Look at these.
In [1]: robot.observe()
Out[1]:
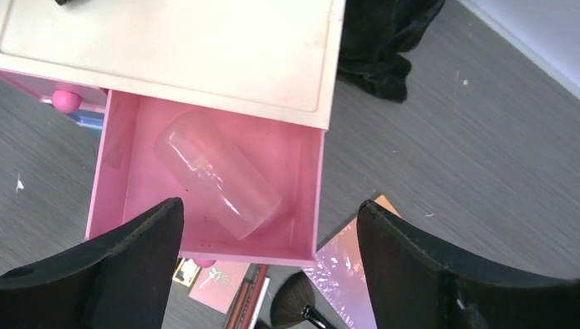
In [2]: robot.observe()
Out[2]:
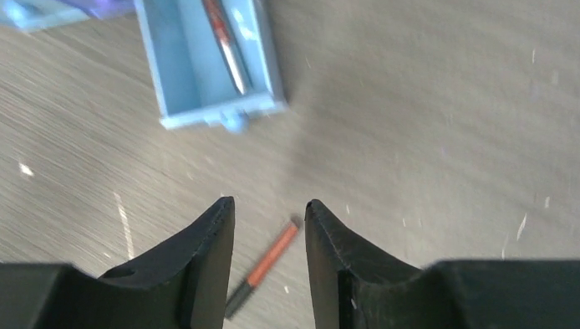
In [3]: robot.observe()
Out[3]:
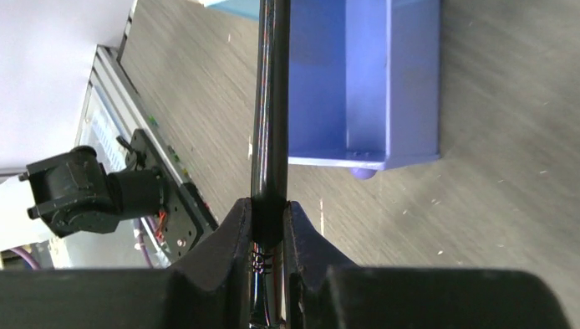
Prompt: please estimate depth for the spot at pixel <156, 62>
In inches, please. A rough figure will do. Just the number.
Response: 19

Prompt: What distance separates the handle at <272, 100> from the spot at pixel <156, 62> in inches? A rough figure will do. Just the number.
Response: 16

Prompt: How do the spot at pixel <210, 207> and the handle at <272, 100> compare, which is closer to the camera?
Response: handle at <272, 100>

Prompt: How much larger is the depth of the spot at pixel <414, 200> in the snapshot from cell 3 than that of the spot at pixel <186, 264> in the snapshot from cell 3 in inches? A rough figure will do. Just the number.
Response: 7

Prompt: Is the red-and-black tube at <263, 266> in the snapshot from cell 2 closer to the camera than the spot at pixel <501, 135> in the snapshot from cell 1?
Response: yes

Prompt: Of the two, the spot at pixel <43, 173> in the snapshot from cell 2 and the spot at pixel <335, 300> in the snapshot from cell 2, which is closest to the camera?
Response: spot at pixel <335, 300> in the snapshot from cell 2

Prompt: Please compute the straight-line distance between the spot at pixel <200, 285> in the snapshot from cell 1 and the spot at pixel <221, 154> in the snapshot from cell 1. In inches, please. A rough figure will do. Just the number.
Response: 9

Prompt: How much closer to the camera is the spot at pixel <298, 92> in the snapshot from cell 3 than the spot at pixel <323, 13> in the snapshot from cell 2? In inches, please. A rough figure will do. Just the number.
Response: 2

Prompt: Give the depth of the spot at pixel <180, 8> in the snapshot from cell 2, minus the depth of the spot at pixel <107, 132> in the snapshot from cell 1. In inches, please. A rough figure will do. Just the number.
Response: 2

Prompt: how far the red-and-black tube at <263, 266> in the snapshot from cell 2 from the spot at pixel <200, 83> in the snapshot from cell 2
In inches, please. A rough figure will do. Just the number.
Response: 6

